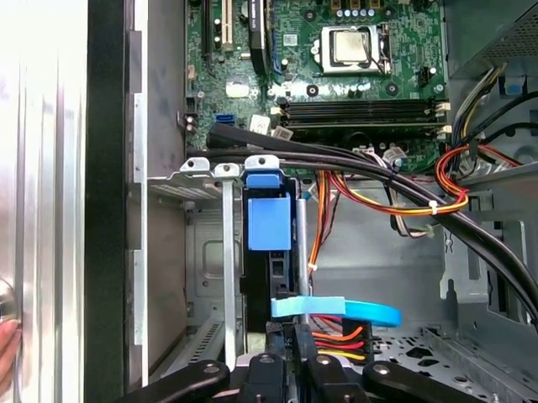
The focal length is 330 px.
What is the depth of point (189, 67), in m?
0.316
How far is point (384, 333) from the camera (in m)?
0.310
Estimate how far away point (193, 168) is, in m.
0.166
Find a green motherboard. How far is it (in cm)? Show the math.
Pixel: (223, 81)
Endpoints: (187, 74), (444, 74)
Apparent size = 444 − 187 = 257 px
True size ≈ 24.5 cm
Distance = focal length × true size ÷ apparent size = 330 × 24.5 ÷ 257 = 31.5 cm
